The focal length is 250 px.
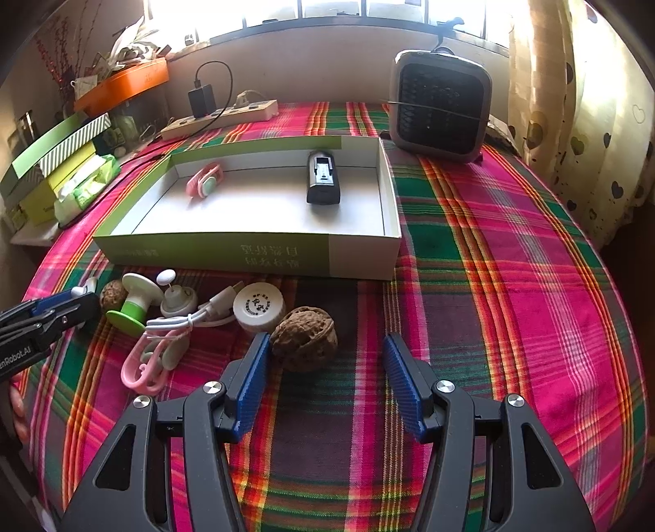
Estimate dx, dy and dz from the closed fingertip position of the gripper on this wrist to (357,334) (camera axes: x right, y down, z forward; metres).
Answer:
(0.016, -0.004, 0.001)

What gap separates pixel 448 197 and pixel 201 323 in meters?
0.22

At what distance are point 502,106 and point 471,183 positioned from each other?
0.43 meters

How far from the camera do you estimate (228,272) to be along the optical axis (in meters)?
0.16

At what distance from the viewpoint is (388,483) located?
0.265 feet

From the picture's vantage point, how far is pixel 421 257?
163 millimetres

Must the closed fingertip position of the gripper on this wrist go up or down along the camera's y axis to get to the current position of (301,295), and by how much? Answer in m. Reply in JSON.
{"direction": "up", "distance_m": 0.024}

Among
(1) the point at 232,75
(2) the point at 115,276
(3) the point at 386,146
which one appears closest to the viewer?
(2) the point at 115,276

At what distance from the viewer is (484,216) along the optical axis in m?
0.19

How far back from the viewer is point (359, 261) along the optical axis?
0.14m

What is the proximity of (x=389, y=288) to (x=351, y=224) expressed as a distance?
2.35 inches

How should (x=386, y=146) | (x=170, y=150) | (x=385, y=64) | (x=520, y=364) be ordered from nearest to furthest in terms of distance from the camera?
1. (x=520, y=364)
2. (x=386, y=146)
3. (x=170, y=150)
4. (x=385, y=64)

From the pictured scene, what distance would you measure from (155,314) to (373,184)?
8.11 inches

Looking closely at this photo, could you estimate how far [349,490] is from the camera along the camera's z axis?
0.08m

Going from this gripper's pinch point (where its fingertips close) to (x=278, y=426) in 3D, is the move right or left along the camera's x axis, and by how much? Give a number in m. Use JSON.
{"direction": "left", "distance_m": 0.023}

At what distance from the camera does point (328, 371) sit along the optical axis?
11.8 centimetres

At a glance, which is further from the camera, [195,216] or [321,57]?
[321,57]

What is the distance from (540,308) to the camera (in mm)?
129

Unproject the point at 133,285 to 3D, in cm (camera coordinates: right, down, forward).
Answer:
(-11.9, 0.7, 12.3)

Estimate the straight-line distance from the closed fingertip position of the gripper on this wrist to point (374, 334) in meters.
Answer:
0.03

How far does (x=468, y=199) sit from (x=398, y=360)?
0.19 meters

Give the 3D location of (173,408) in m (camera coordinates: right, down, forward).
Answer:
(-0.053, 0.046, 0.066)

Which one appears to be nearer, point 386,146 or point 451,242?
point 451,242

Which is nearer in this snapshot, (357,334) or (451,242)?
(357,334)

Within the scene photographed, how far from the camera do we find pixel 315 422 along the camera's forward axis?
10.2cm

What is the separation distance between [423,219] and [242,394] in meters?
0.18

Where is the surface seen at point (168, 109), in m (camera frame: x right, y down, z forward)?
(-0.433, -0.454, 0.482)
